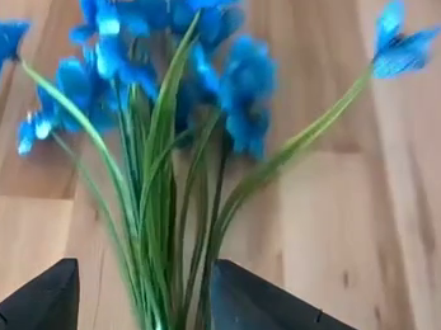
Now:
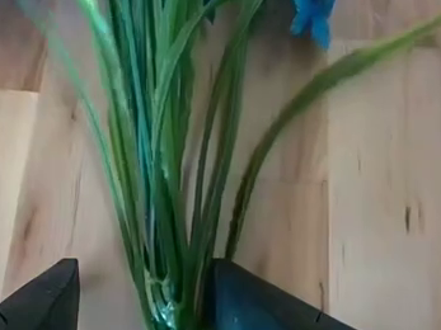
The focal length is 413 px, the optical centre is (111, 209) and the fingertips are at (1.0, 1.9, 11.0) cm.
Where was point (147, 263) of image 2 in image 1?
[147, 311]
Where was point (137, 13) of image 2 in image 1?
[132, 151]
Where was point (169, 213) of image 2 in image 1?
[160, 264]
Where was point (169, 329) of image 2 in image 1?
out of view
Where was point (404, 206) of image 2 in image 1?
[342, 269]
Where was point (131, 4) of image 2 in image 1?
[128, 146]
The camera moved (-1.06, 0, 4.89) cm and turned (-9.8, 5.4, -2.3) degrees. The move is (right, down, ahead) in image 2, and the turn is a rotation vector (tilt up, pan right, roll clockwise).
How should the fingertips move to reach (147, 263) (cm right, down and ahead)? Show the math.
Match in image 1: (147, 311)
Lens distortion: small
With the camera's turn undone = (147, 311) rotated by (9.8, -5.4, 2.3) degrees = (105, 239)
Parallax in x = 105 − 147 = -42 px
Pixels from centre = 105 − 111 = -6 px
Depth = (focal length × move right − pixels from centre × move ahead) ÷ parallax = (413 × (-1.06) − (-6) × 4.89) ÷ (-42) = (-437.78 − (-29.34)) ÷ (-42) = -408.44 ÷ (-42) = 9.7 cm
Right of the camera = (x − centre x) × depth ÷ focal length = (147 − 111) × 9.7 ÷ 413 = 0.8 cm
Down from the camera = (y − centre y) × depth ÷ focal length = (263 − 209) × 9.7 ÷ 413 = 1.3 cm
From the fingertips = (right, down, depth) − fingertips = (0.8, 1.3, 9.7) − (1.0, 1.9, 11.0) = (-0.2, -0.6, -1.3) cm
Between the fingers? maybe
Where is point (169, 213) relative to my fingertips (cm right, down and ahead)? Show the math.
Match in image 1: (160, 264)
Lens distortion: small
With the camera's turn undone = (160, 264) rotated by (9.8, -5.4, 2.3) degrees = (120, 194)
Parallax in x = 120 − 169 = -49 px
Pixels from centre = 120 − 111 = 9 px
Depth = (focal length × move right − pixels from centre × move ahead) ÷ parallax = (413 × (-1.06) − 9 × 4.89) ÷ (-49) = (-437.78 − 44.01) ÷ (-49) = -481.79 ÷ (-49) = 9.8 cm
Right of the camera = (x − centre x) × depth ÷ focal length = (169 − 111) × 9.8 ÷ 413 = 1.4 cm
Down from the camera = (y − centre y) × depth ÷ focal length = (213 − 209) × 9.8 ÷ 413 = 0.1 cm
From the fingertips = (right, down, depth) − fingertips = (1.4, 0.1, 9.8) − (1.0, 1.9, 11.0) = (0.4, -1.8, -1.2) cm
Between the fingers? no
